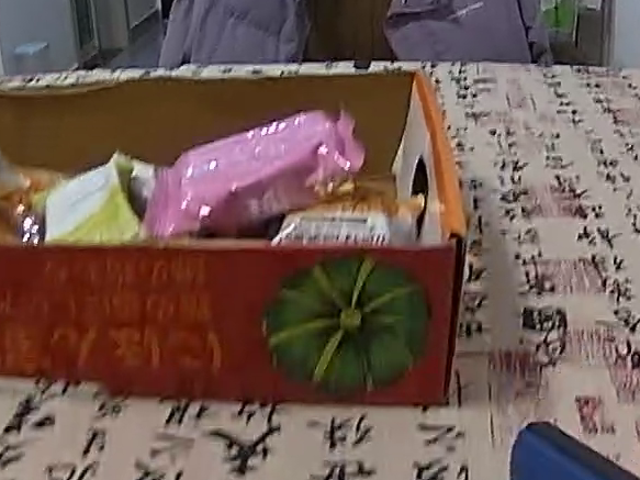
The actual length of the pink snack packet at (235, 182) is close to 9.1 cm.
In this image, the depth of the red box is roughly 29.0 cm.
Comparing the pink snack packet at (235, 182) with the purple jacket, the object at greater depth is the purple jacket.
